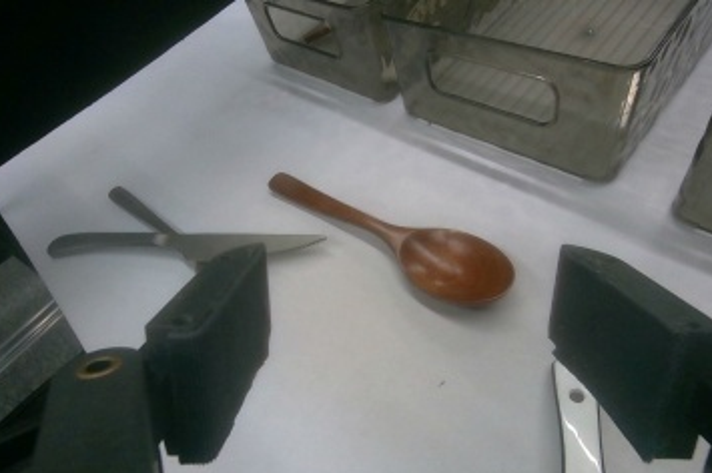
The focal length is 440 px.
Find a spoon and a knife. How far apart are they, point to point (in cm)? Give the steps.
Spoon: at (454, 265), depth ≈ 22.0 cm
Knife: at (576, 401), depth ≈ 17.8 cm
Gap across the image ≈ 6.9 cm
Depth gap = 22.0 - 17.8 = 4.2 cm
Straight-line distance = √(gap across the image² + depth gap²) = √(6.9² + 4.2²) = 8.1 cm
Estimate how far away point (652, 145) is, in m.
0.25
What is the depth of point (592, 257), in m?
0.09
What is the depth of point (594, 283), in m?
0.08
